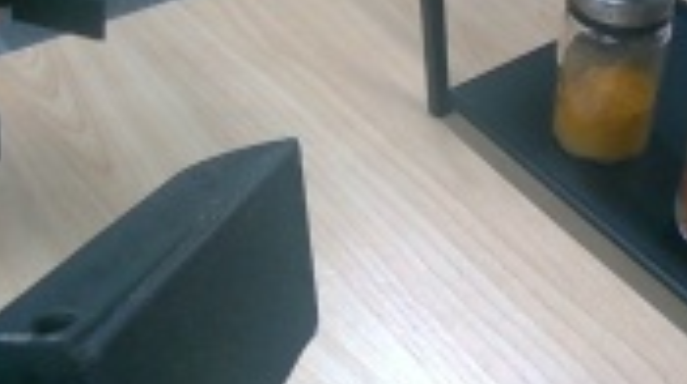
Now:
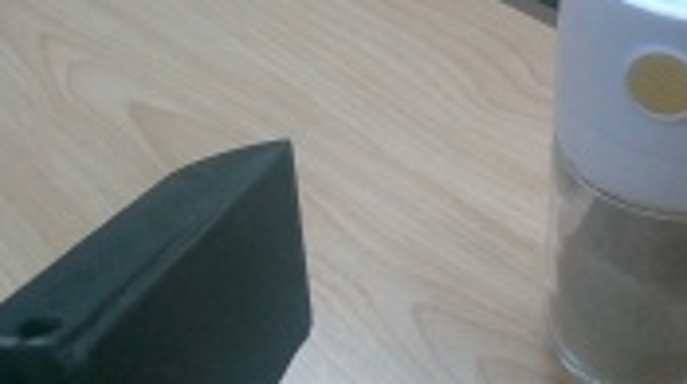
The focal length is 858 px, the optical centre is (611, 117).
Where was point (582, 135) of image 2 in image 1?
out of view
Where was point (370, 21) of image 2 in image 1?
[526, 333]
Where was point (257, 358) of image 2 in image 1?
on the gripper
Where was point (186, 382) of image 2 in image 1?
on the gripper
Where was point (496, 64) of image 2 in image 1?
out of view
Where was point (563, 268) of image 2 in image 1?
out of view
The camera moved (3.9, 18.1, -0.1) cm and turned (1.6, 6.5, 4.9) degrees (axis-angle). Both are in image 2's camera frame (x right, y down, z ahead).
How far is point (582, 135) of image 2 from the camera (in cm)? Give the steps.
In image 1: out of view, so can't triangulate
Depth ≈ 20.7 cm
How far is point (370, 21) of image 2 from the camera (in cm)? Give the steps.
In image 1: (526, 333)
Lens distortion: small
With the camera's turn undone = (526, 333) rotated by (-1.6, -6.5, -4.9) degrees = (446, 373)
Disparity in y = 373 - 21 = 352 px
Pixels from centre = 373 - 117 = 256 px
Depth = (focal length × move down - pixels from centre × move ahead) / disparity = (858 × 18.1 - 256 × (-0.1)) / 352 = (15529.8 - (-25.6)) / 352 = 15555.4 / 352 = 44.2 cm
